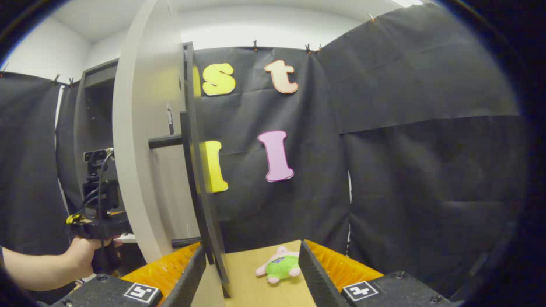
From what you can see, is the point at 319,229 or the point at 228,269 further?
the point at 319,229

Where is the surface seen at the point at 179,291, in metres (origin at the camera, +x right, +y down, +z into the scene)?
(-0.048, 0.084, 0.064)

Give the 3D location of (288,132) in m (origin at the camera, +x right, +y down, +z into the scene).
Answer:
(0.074, -0.115, 0.874)

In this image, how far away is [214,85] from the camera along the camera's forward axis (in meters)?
0.808

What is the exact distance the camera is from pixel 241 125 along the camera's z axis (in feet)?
2.724

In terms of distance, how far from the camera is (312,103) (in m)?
0.918

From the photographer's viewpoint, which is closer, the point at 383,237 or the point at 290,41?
the point at 383,237

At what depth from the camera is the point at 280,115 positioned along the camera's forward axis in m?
0.872

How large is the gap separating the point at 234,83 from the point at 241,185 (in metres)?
0.550

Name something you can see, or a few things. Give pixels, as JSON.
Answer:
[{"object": "door", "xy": [142, 150]}]

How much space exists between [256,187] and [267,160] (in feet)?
0.474

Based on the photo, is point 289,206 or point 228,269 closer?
point 228,269

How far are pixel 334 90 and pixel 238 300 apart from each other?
1.122m

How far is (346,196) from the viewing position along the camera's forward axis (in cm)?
94.3

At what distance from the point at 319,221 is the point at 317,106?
0.676 m

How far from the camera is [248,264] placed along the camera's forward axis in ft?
2.019

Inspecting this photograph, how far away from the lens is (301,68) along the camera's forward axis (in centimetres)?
91.4

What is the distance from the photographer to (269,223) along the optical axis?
831mm
